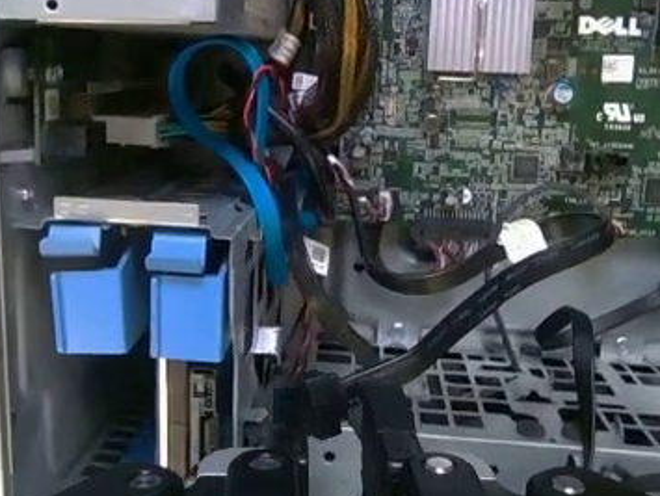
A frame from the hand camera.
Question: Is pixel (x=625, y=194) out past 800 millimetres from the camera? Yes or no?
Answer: no

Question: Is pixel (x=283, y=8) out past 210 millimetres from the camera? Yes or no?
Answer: yes

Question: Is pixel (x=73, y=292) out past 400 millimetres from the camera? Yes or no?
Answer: no

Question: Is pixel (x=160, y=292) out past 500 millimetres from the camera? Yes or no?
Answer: no

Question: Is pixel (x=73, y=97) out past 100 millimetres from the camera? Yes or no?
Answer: yes

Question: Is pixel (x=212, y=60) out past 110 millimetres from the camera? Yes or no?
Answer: yes

